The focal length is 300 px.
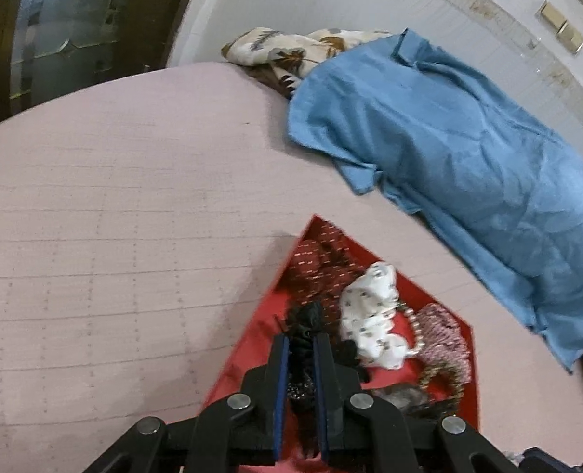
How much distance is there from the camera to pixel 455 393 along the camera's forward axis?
0.23m

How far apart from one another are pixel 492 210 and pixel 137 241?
578mm

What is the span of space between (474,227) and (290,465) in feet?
1.77

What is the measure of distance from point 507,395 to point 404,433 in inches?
16.19

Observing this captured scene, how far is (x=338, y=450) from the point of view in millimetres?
60

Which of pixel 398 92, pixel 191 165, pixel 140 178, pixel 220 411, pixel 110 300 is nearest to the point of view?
pixel 220 411

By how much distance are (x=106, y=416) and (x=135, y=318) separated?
72 millimetres

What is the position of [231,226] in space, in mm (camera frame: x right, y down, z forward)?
(-59, -10, 288)

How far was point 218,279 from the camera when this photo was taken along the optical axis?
9.27 inches

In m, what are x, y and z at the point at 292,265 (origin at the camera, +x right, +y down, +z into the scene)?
(0.001, 0.023, 0.239)

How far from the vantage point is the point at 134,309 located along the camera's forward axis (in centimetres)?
18.3

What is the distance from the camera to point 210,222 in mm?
279

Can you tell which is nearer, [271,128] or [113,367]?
[113,367]

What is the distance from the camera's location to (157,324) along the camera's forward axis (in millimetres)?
184

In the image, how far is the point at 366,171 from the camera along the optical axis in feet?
1.58

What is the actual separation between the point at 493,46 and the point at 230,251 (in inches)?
35.06

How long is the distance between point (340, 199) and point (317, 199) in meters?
0.05

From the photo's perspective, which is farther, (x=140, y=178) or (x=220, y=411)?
(x=140, y=178)

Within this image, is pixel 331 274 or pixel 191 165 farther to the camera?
pixel 191 165

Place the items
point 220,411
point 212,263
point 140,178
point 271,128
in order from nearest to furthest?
point 220,411 → point 212,263 → point 140,178 → point 271,128

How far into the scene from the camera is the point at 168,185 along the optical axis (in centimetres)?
28.9

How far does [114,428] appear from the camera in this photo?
122 millimetres

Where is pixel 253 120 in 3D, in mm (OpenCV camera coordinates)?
(-66, -202, 481)
